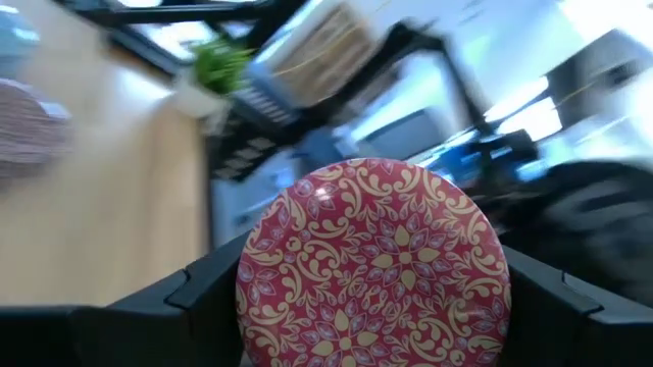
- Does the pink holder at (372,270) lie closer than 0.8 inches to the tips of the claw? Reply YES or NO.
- NO
